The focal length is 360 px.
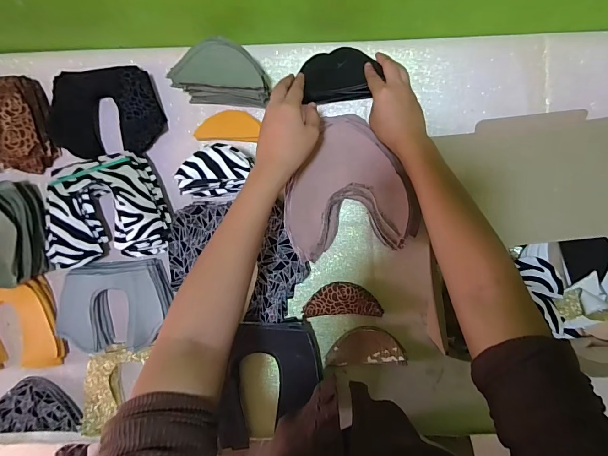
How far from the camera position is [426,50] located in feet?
1.781

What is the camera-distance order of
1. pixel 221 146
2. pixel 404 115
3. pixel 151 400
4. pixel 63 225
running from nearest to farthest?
pixel 151 400 < pixel 404 115 < pixel 221 146 < pixel 63 225

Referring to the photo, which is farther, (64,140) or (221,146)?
(64,140)

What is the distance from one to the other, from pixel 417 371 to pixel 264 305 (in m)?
0.252

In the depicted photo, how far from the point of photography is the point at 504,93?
0.519 metres

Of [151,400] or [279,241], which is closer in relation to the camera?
[151,400]

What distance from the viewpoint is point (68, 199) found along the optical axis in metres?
0.554

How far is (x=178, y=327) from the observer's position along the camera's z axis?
13.73 inches

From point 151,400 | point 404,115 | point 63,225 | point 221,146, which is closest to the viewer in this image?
point 151,400

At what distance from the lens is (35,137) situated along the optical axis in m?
0.584

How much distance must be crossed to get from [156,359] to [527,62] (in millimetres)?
619

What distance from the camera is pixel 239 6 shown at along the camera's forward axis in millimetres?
464

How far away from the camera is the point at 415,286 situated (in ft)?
1.779

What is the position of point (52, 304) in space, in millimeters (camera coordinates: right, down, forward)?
(-381, 117, 604)

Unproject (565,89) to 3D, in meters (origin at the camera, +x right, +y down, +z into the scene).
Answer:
(0.397, -0.211, 0.511)

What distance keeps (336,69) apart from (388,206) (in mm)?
211

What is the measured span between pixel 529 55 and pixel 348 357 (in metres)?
0.534

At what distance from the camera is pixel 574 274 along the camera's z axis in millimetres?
498

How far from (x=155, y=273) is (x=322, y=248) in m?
0.252

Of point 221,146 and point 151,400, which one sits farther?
point 221,146

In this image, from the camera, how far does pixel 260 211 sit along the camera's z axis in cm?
39.8

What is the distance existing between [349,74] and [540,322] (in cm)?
39.6

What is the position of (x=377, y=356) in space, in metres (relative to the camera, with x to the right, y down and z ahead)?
(0.113, 0.193, 0.535)
